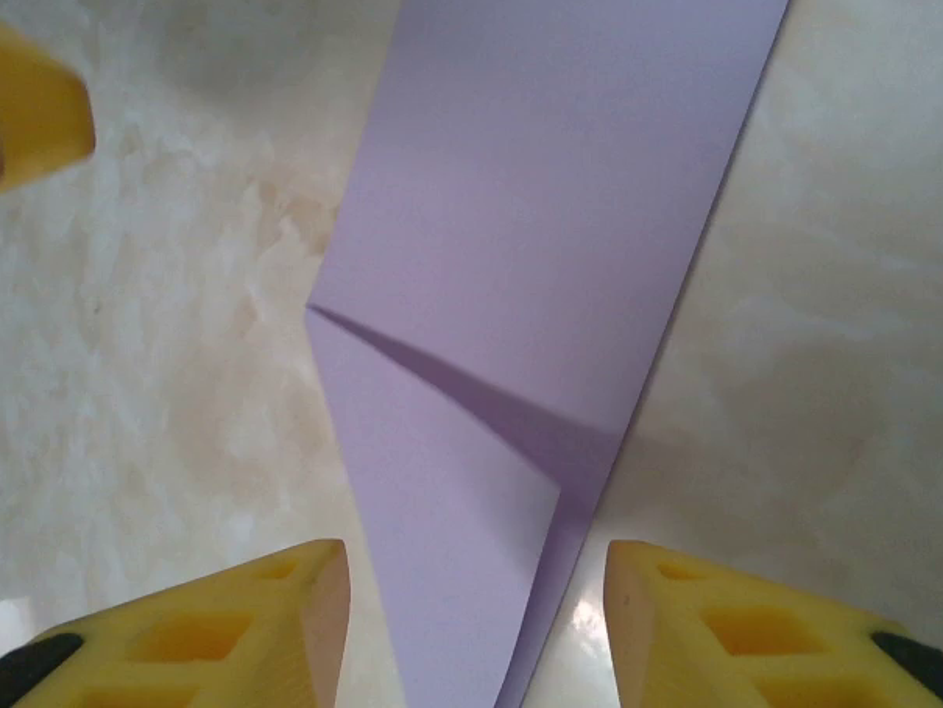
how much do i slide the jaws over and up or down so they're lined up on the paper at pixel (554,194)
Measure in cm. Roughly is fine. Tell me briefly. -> The move is 2 centimeters to the right and 4 centimeters up.
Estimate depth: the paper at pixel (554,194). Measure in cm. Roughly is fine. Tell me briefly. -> Roughly 13 centimeters.
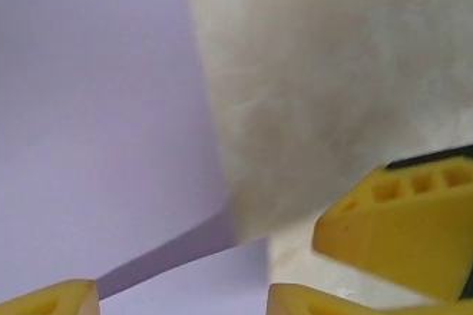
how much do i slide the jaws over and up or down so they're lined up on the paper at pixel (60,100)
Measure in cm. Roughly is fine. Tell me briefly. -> The move is 4 centimeters to the left and 0 centimeters up.
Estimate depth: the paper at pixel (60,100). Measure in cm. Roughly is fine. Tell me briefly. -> Roughly 17 centimeters.
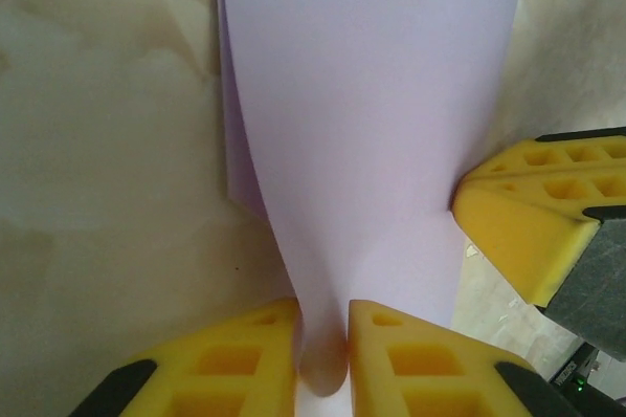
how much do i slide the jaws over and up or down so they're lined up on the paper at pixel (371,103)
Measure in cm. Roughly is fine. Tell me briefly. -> The move is 1 centimeter to the right and 4 centimeters up.
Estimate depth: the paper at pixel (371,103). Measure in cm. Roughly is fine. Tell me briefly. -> Roughly 10 centimeters.
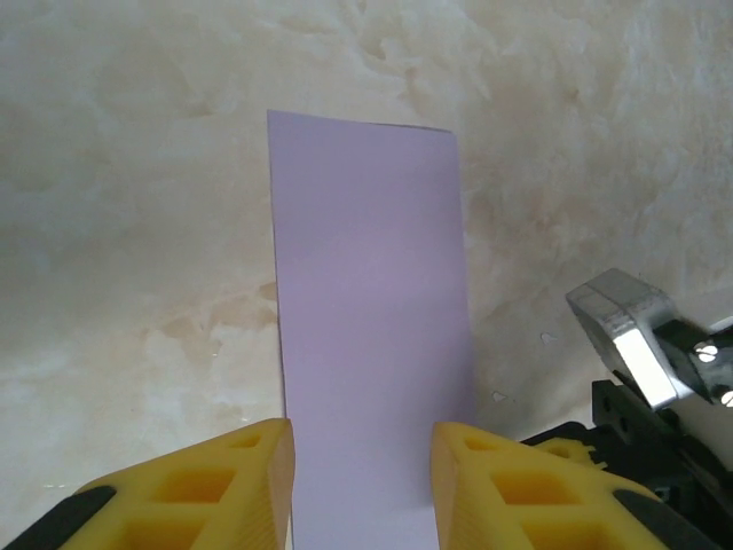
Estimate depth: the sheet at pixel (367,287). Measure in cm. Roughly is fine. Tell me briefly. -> Roughly 20 centimeters.
